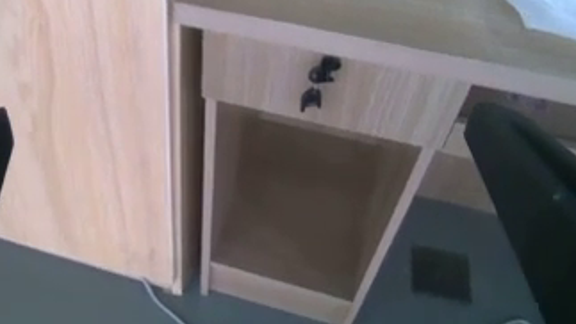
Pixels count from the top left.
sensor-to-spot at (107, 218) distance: 0.846 m
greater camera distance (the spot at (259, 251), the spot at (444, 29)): the spot at (259, 251)
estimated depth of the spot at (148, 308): 1.002 m
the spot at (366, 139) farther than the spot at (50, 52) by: 0.516 m
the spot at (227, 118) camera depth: 0.770 m
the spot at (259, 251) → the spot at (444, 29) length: 0.524 m
